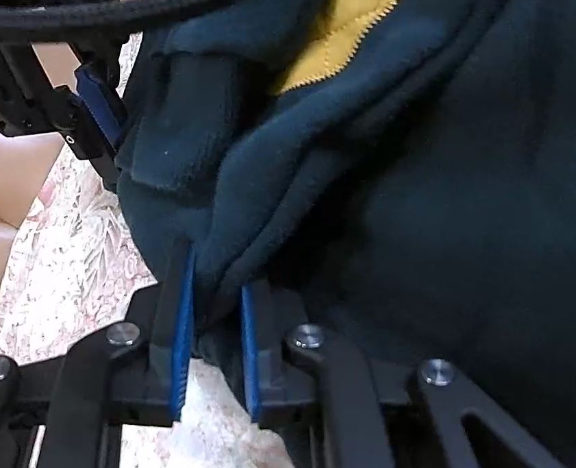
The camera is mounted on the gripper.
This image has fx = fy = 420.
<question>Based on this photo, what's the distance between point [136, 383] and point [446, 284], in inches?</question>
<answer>2.7</answer>
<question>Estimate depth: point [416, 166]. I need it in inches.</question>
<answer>4.0</answer>
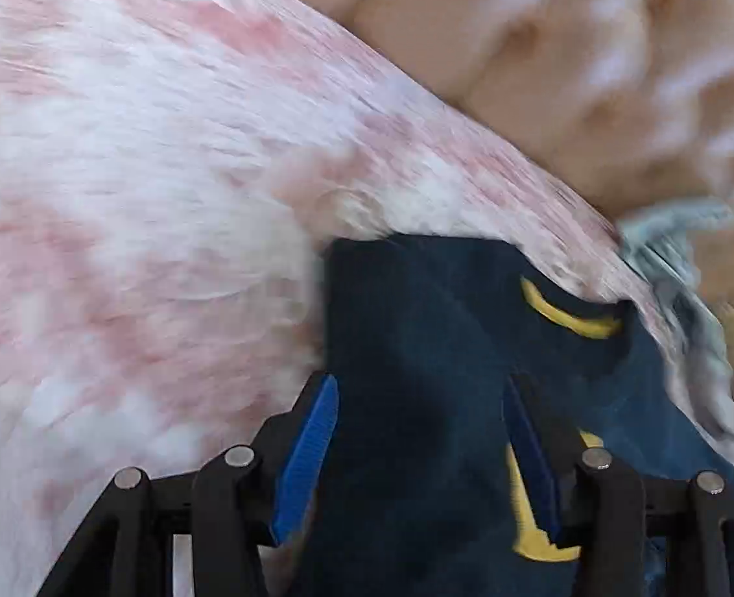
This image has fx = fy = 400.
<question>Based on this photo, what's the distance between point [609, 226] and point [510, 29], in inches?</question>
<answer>11.6</answer>
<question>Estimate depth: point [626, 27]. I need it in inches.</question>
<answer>10.2</answer>
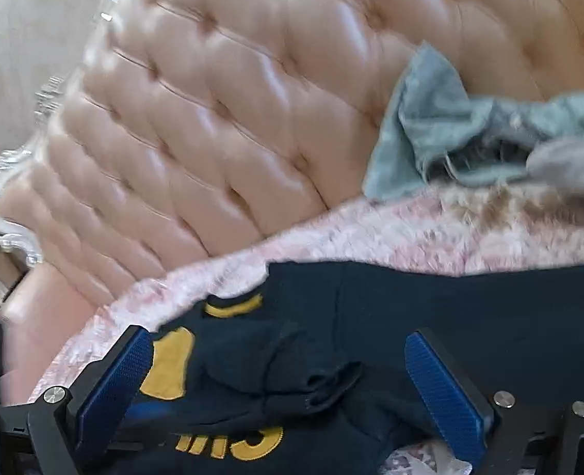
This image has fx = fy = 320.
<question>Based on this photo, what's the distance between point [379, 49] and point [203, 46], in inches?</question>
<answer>10.1</answer>
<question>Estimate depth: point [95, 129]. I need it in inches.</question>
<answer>21.2</answer>
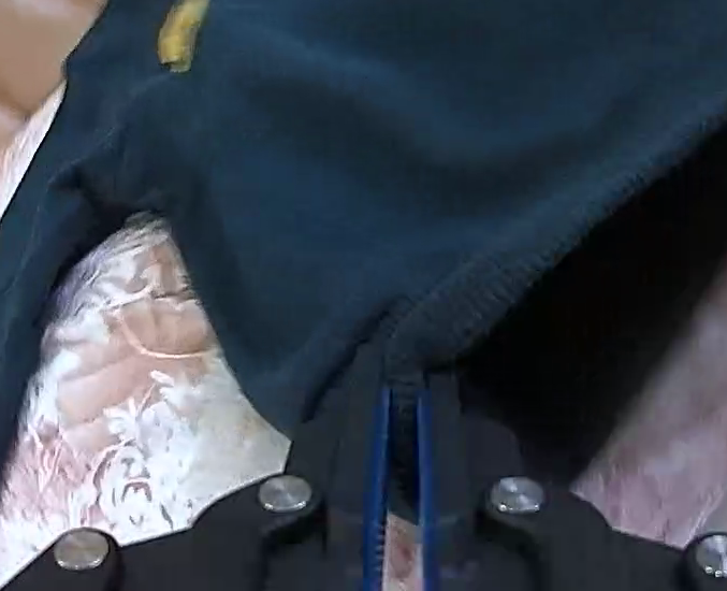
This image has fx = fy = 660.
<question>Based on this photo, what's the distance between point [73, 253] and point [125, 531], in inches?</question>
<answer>5.9</answer>
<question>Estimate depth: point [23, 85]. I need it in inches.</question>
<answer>26.2</answer>
